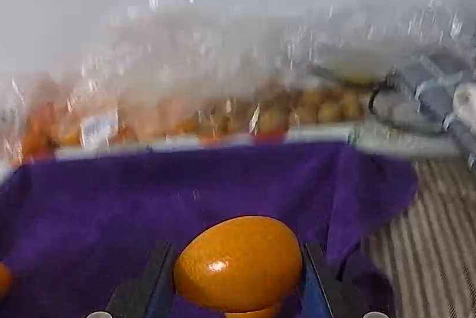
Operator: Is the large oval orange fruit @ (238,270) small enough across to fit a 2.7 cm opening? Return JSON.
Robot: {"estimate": false}
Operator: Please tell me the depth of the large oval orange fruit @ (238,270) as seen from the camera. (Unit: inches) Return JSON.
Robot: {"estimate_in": 3.8}
